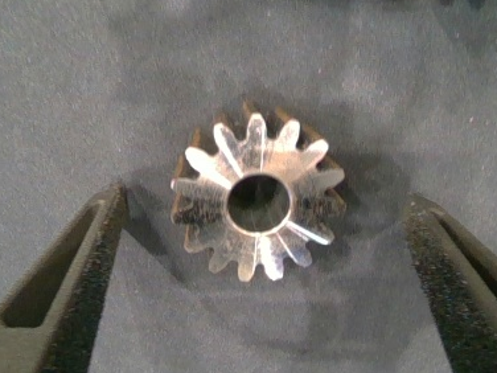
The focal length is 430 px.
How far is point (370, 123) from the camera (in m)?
0.124
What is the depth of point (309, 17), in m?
0.113
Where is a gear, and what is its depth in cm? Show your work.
Location: (258, 197)
Endpoints: (177, 197), (337, 197)
Apparent span = 337 − 177 = 160 px
Physical span ≈ 4.1 cm
Distance from the camera = focal length × physical span / apparent span = 430 × 4.1 / 160 = 11.0 cm
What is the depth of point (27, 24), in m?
0.111
